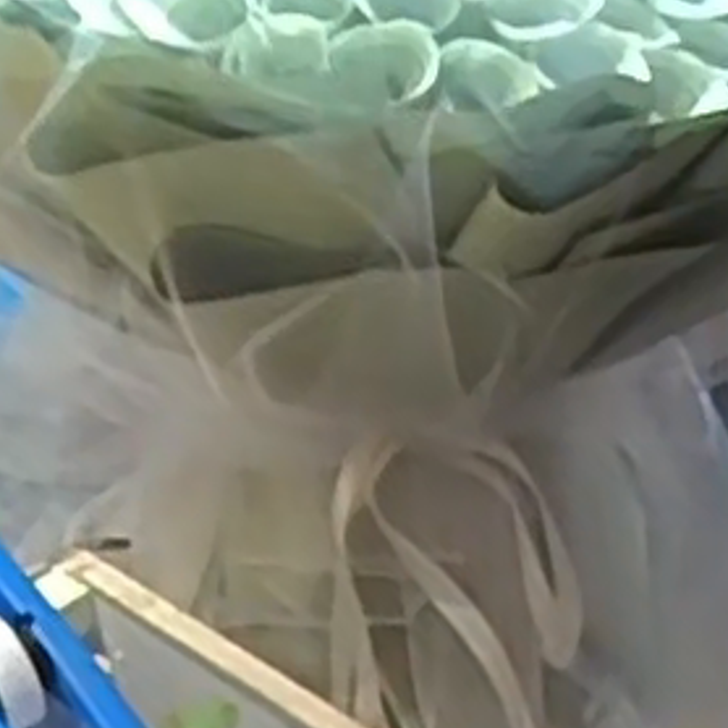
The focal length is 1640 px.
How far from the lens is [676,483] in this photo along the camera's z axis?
43.21 inches

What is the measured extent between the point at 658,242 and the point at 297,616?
0.30m

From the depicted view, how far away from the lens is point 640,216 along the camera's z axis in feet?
2.22

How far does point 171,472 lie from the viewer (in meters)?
0.86

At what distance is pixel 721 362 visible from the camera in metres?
1.11

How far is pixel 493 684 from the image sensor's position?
774 millimetres

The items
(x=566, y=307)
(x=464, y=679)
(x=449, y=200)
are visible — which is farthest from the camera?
(x=464, y=679)

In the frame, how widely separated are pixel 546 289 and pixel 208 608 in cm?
32.2

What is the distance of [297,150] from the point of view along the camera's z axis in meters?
0.61

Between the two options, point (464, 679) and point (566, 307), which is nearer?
point (566, 307)

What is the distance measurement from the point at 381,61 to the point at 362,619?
0.32 meters

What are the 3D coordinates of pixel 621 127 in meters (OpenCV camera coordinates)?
(0.099, -0.092, 0.625)

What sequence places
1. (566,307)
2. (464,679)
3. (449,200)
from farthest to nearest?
(464,679)
(566,307)
(449,200)

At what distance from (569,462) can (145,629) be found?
0.788ft

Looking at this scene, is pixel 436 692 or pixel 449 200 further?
pixel 436 692

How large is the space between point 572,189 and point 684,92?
0.09 m

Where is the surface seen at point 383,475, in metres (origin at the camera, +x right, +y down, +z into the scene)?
(0.010, 0.056, 0.825)

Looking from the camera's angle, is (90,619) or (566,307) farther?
(90,619)

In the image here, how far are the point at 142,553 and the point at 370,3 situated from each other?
0.36 m

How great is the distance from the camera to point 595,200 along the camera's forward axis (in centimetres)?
65.1

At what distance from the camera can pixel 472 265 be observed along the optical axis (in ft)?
2.16

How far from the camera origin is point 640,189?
0.66 m

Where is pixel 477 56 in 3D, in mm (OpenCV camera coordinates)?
(46, -124, 658)
